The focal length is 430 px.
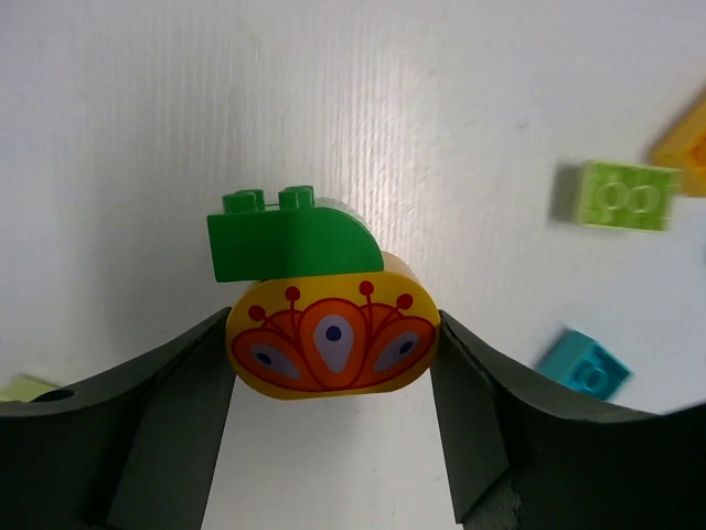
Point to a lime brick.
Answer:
(626,195)

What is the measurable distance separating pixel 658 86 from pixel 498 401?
22.9cm

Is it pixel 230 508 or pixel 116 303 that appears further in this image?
pixel 230 508

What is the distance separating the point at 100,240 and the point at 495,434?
19.5cm

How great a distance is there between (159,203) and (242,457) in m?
0.139

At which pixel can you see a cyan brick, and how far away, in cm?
(585, 368), 22.7 cm

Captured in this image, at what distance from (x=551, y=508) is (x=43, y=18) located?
24.7cm

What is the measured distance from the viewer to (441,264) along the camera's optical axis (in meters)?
0.226

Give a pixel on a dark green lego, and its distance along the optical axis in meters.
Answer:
(289, 245), 0.118 meters

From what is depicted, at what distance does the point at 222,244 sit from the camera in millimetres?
118

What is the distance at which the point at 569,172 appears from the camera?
0.226 m

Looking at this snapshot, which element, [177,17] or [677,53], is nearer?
[177,17]

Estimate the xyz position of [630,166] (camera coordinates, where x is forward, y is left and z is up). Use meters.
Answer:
(0.206, -0.133, 0.051)

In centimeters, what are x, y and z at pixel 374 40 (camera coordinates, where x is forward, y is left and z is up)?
(20.2, -1.0, 10.9)

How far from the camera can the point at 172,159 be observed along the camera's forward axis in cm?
20.0

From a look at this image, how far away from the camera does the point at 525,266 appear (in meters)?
0.232

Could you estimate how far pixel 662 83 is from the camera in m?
0.223

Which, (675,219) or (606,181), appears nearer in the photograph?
(606,181)

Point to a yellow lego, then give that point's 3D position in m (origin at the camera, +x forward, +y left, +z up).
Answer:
(331, 345), at (0.125, 0.006, -0.021)

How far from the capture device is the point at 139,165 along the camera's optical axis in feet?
0.651

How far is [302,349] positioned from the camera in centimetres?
12.5
